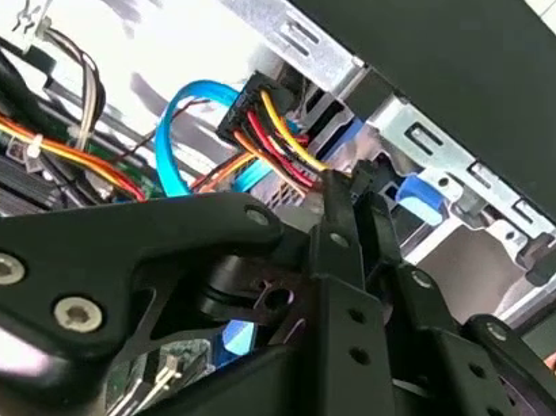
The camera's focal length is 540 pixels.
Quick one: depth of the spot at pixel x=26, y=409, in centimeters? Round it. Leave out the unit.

7

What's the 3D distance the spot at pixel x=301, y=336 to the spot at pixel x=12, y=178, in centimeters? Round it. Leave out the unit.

28

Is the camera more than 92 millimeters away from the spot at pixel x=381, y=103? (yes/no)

yes

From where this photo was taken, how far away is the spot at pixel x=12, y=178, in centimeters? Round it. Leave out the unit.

32

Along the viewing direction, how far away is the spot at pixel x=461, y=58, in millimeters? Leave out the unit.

138

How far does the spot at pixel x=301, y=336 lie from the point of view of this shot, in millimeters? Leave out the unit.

90

